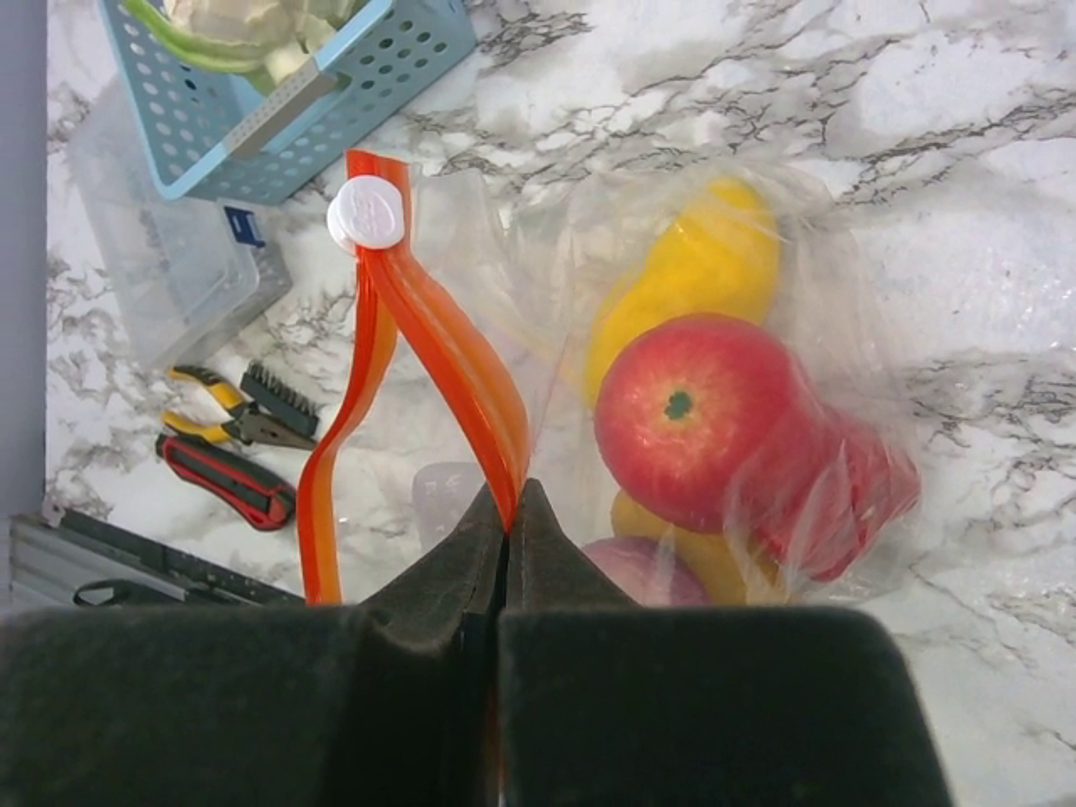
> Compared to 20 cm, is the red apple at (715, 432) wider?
no
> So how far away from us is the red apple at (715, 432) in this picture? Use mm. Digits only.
204
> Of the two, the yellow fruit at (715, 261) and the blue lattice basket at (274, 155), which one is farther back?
blue lattice basket
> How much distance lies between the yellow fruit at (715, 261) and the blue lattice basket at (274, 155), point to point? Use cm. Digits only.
28.2
